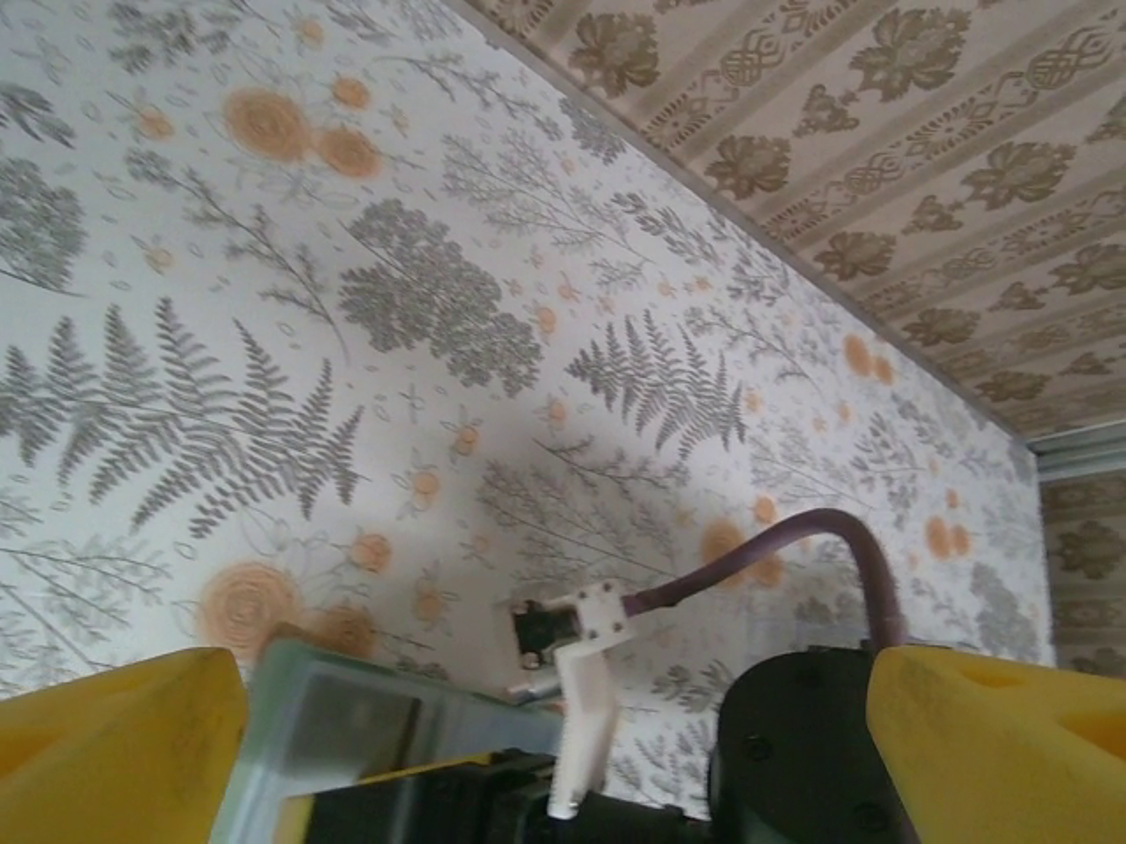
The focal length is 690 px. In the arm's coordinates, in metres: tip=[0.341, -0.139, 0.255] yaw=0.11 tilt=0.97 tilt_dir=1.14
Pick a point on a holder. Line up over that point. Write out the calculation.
Holder: at (352, 713)
Going straight down, the gripper lands at: (231, 666)
Offset right in the picture ≈ 0.052 m
Offset up in the picture ≈ -0.020 m
Picture right, in the arm's axes = (cos(yaw), sin(yaw)) = (cos(0.11), sin(0.11)) = (0.994, 0.110)
Picture up, in the arm's axes = (-sin(yaw), cos(yaw)) = (-0.110, 0.994)
Move = offset right × picture right + offset up × picture up = 0.052 × (0.994, 0.110) + (-0.020) × (-0.110, 0.994) = (0.054, -0.014) m
Goal = tip + move = (0.341, -0.139) + (0.054, -0.014) = (0.395, -0.153) m
Distance to move = √(0.054² + (-0.014)²) = 0.056 m
Already lined up (within 0.02 m)? 0.056 ≥ 0.02, so no
